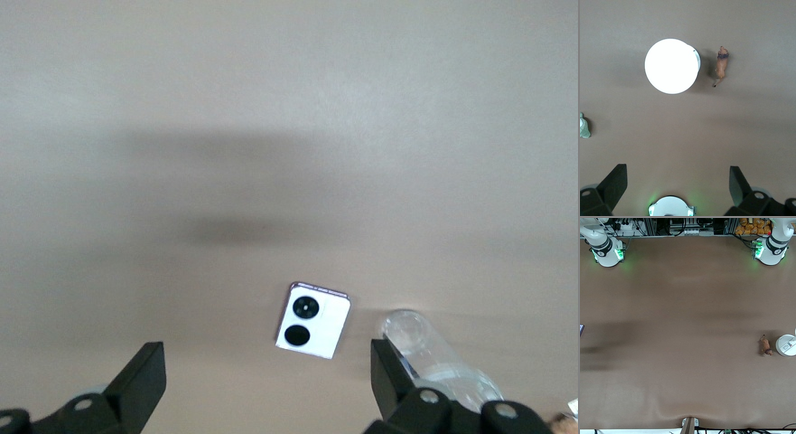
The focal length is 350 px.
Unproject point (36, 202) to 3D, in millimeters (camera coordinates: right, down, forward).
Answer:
(-299, -18, 406)

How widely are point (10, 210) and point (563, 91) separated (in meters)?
0.630

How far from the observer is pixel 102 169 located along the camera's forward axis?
0.394 meters

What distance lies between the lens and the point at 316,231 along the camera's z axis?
0.408 m

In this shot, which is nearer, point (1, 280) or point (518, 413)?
point (518, 413)

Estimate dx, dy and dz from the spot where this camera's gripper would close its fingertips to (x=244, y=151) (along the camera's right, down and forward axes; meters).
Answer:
(-0.040, -0.133, 0.222)

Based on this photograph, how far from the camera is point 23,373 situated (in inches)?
18.44

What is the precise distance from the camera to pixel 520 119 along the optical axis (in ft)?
1.209

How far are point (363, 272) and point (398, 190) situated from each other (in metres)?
0.104

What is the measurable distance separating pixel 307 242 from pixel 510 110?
25.9 centimetres

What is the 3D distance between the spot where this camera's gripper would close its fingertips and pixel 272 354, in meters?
0.312

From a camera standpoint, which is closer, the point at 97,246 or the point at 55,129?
the point at 55,129

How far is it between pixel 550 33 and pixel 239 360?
50.5cm

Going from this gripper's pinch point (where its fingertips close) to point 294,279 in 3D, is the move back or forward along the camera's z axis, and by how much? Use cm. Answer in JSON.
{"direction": "forward", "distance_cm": 26.2}

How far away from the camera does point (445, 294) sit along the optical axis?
42.4 centimetres

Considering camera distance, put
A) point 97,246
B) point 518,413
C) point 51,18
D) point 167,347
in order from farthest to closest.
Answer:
point 167,347
point 97,246
point 51,18
point 518,413

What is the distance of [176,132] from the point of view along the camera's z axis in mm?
381

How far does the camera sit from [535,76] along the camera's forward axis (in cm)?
35.7

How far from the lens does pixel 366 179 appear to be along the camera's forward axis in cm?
39.0

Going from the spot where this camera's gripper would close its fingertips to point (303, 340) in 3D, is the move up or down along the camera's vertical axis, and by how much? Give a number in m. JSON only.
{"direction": "down", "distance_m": 0.093}

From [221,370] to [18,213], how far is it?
1.033 ft

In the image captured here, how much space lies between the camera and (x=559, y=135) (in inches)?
14.62

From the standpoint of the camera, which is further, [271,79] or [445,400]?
[271,79]

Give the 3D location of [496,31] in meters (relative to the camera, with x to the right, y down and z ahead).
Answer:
(0.206, -0.188, 0.347)

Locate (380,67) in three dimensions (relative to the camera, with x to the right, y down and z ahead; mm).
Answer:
(91, -155, 359)

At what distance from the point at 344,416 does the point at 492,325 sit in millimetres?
228

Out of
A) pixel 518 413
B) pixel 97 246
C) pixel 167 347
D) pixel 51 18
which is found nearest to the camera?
pixel 518 413
